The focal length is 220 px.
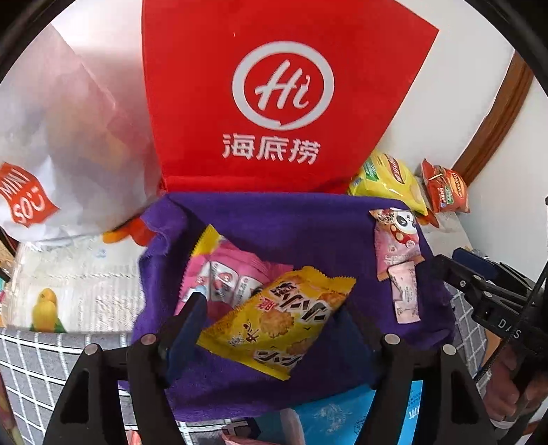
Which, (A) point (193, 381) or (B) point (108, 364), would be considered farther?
(A) point (193, 381)

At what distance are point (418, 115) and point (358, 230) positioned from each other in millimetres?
283

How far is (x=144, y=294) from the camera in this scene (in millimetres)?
158

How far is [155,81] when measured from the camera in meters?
0.122

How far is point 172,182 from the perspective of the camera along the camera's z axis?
213mm

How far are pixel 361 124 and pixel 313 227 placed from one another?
0.438ft

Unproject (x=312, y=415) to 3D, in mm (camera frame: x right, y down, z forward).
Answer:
(28, 131, 102)

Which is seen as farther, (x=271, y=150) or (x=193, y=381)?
(x=271, y=150)

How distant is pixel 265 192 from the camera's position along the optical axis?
0.246 m

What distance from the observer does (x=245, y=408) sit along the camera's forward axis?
0.112 m

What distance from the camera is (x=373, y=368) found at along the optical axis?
59 millimetres

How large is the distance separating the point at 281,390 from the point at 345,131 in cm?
24.0

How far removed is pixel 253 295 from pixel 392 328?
179mm

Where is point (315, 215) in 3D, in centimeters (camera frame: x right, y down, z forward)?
(5.2, -0.9, 26.5)

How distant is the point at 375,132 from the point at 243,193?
0.516 ft

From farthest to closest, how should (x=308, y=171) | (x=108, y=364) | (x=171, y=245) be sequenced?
1. (x=308, y=171)
2. (x=171, y=245)
3. (x=108, y=364)

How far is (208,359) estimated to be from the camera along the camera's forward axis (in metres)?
0.148

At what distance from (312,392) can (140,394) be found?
13.9cm

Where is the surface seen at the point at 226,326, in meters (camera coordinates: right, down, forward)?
(-0.027, 0.059, 0.111)

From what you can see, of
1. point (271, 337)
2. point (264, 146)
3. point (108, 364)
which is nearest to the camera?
point (108, 364)

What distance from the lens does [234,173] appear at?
22.1 centimetres

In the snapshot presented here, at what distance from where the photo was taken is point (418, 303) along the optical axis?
0.718 ft

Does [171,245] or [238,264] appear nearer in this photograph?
[238,264]
